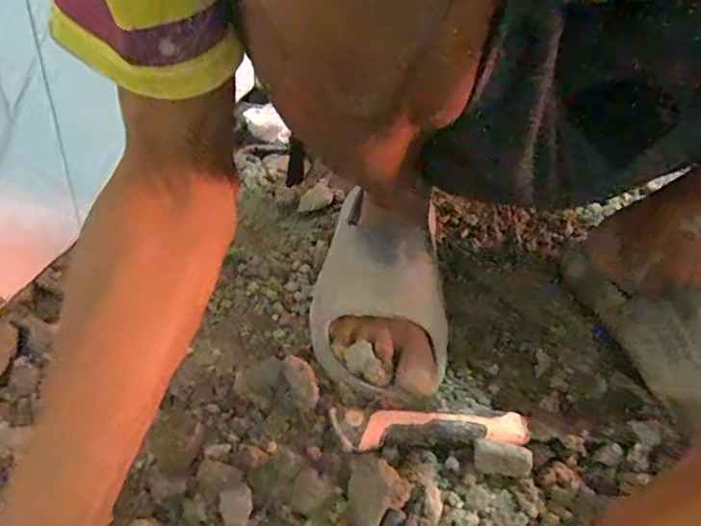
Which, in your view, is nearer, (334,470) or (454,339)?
(334,470)

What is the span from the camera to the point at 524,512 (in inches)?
15.67

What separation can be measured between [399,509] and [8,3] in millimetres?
484

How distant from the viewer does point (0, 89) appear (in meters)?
0.467

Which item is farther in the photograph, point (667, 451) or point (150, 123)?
point (667, 451)

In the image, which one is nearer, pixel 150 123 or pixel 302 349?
pixel 150 123

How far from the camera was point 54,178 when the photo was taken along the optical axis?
542mm

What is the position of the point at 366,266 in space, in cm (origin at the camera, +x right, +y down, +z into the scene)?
(1.5, 0.3, 54.8)

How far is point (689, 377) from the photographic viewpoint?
18.43 inches

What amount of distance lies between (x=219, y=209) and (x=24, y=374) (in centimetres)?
24.4

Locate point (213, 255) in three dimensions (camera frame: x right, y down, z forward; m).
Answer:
(-0.090, -0.005, 0.383)

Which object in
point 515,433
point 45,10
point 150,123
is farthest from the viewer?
point 45,10

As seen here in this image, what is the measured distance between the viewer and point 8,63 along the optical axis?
1.540ft

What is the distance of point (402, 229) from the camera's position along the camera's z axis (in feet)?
1.796

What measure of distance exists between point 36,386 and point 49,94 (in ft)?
0.833

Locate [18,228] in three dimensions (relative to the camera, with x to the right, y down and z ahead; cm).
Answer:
(-29.5, -3.0, 51.8)

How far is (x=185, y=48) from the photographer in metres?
0.279

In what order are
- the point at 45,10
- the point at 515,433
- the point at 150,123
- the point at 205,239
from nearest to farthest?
the point at 150,123 → the point at 205,239 → the point at 515,433 → the point at 45,10

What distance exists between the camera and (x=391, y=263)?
53.4 centimetres

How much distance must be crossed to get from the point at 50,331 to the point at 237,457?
0.744ft

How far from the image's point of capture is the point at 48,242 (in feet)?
1.804

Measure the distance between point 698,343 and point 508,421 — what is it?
175 millimetres

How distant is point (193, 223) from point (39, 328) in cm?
24.0
